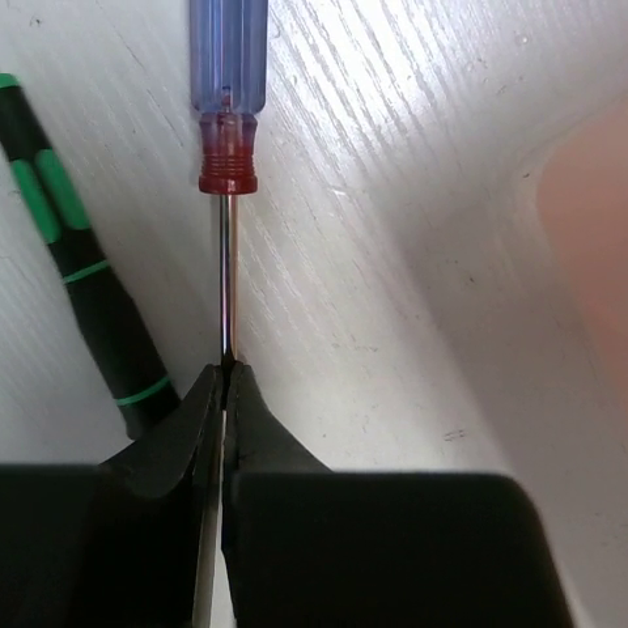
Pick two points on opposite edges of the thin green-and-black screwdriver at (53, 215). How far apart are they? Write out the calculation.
Real size: about 1.2 cm
Edges: (36, 223), (81, 202)
Size in the image = sqrt((81 - 36)^2 + (223 - 202)^2) = 50 px
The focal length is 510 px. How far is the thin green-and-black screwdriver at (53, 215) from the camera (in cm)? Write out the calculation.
Depth = focal length * real size / size in the image = 510 * 1.2 / 50 = 12.2 cm
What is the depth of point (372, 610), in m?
0.029
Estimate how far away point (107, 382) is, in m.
0.141
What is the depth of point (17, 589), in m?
0.029
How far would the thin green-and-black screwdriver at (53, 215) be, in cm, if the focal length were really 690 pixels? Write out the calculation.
Depth = focal length * real size / size in the image = 690 * 1.2 / 50 = 16.6 cm
